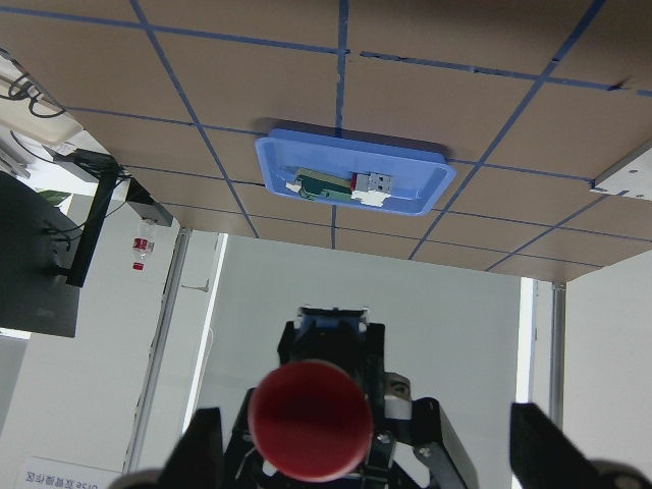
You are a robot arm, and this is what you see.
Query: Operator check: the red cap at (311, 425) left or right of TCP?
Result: left
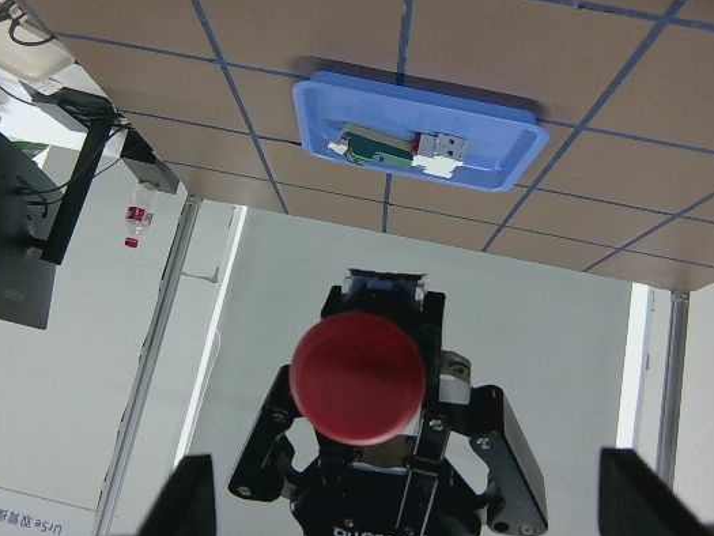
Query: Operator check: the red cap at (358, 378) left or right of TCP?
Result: left
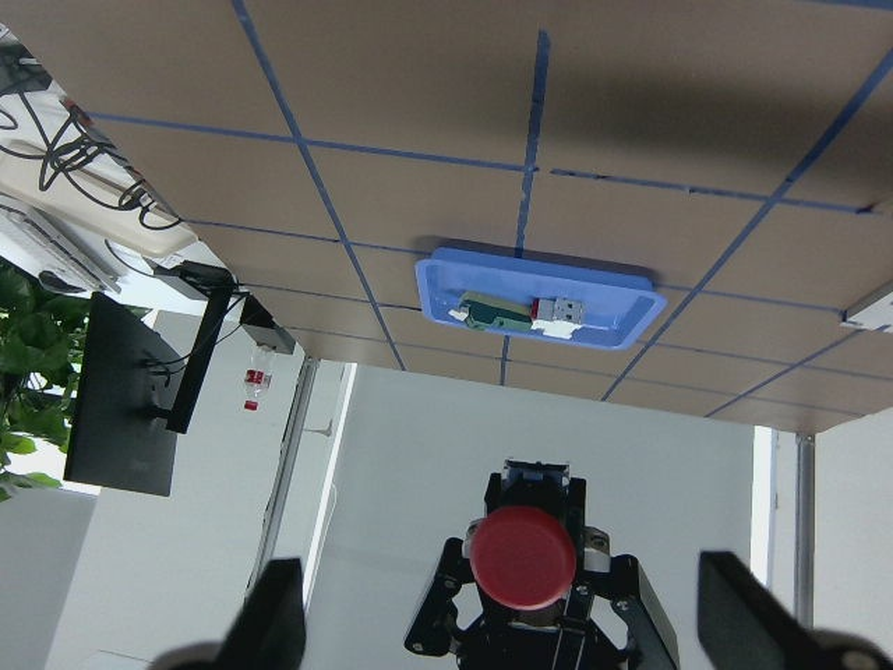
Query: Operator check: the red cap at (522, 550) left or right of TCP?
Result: right
